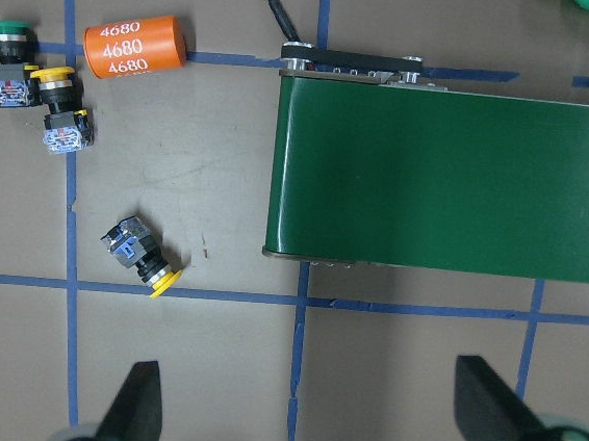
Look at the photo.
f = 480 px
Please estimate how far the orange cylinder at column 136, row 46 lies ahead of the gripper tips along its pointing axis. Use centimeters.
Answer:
The forward offset of the orange cylinder at column 136, row 46 from the gripper's fingertips along the gripper's pointing direction is 27.5 cm.
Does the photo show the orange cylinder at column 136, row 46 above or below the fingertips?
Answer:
In the photo, the orange cylinder at column 136, row 46 is above the fingertips.
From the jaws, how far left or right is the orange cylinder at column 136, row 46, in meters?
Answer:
Measured sideways from the fingers, the position of the orange cylinder at column 136, row 46 is 0.126 m left.
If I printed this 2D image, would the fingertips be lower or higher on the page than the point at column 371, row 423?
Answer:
In the 2D image, the fingertips appear higher than the point at column 371, row 423.
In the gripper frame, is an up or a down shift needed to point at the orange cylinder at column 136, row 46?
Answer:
For pointing at the orange cylinder at column 136, row 46, the required vertical shift in the gripper frame is up.
